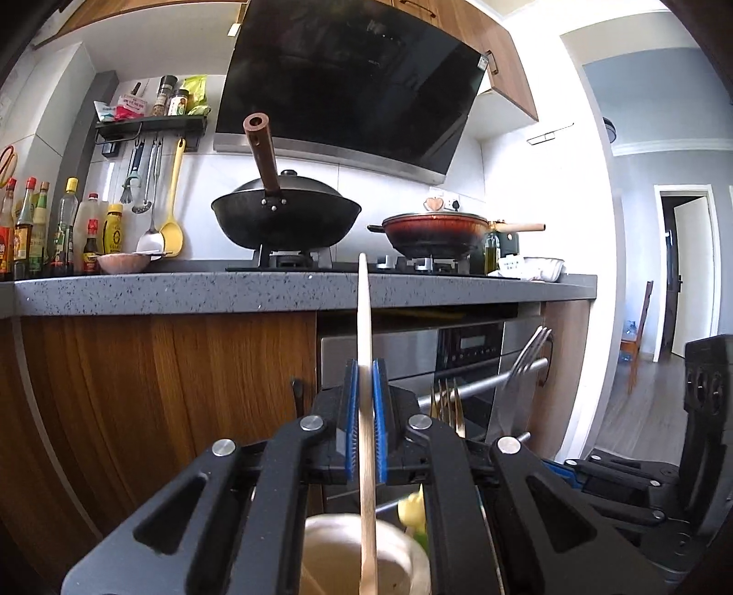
pixel (306, 190) depth estimate (m) = 0.494
pixel (243, 75) depth estimate (m) = 0.575
pixel (594, 248) depth estimate (m) = 0.786
pixel (315, 194) depth estimate (m) = 0.510
pixel (201, 278) depth estimate (m) = 0.267
pixel (533, 365) depth estimate (m) = 0.544
